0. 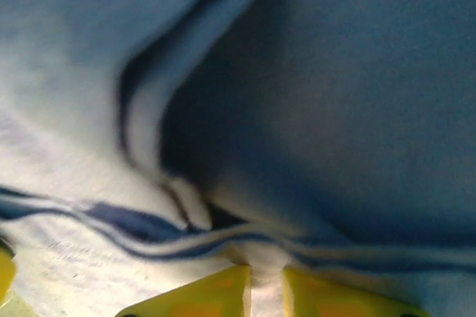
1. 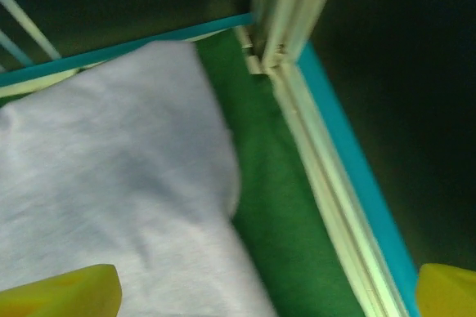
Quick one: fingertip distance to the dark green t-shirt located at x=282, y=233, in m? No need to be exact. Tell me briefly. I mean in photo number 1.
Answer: About 0.10 metres.
